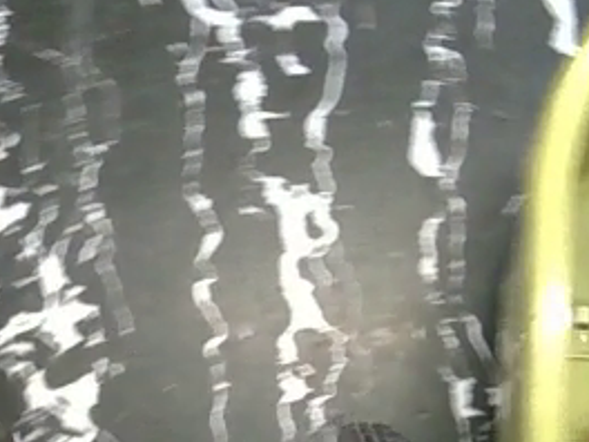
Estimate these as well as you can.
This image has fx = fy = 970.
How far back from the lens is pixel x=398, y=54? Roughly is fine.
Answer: 0.41 m.
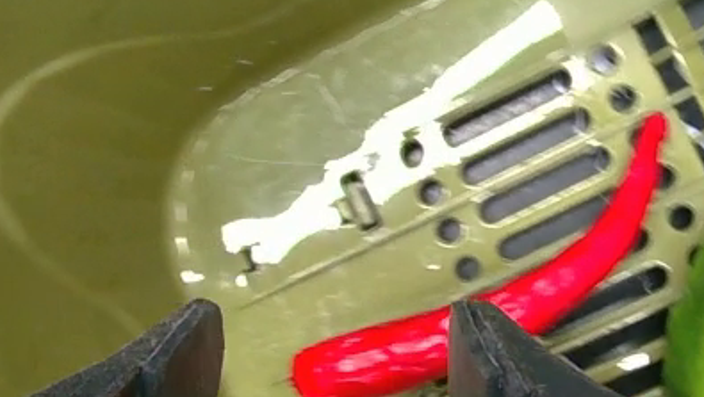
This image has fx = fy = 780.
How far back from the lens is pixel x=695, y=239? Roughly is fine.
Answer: 0.27 m.
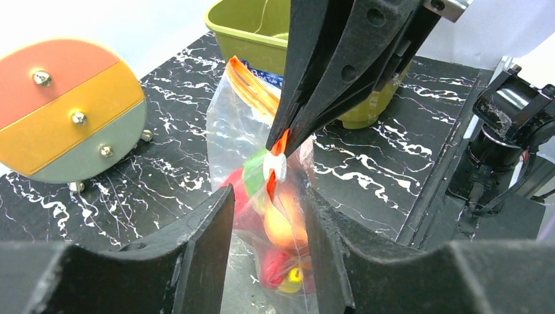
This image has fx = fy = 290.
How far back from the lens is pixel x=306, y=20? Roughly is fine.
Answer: 0.14 m.
